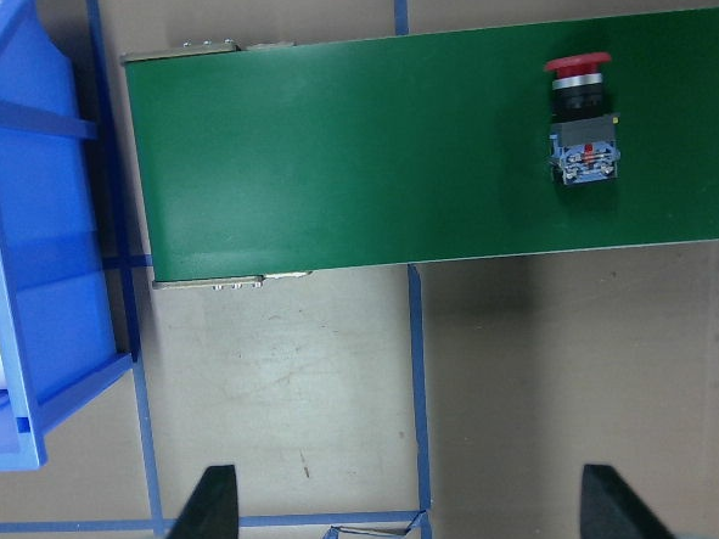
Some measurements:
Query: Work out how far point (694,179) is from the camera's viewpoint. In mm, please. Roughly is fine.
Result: 372 millimetres
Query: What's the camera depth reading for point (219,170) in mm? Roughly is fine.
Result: 388 millimetres
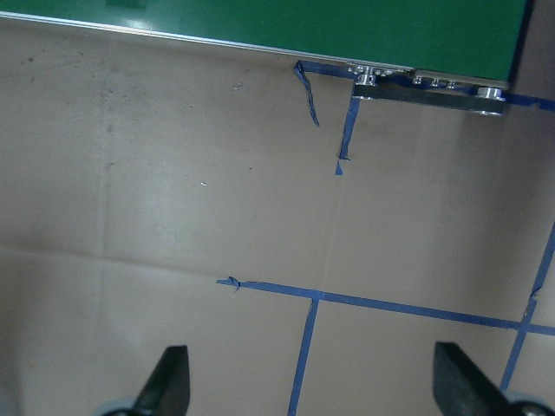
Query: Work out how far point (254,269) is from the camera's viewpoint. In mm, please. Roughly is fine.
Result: 447 millimetres
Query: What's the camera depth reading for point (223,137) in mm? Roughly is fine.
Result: 415 millimetres
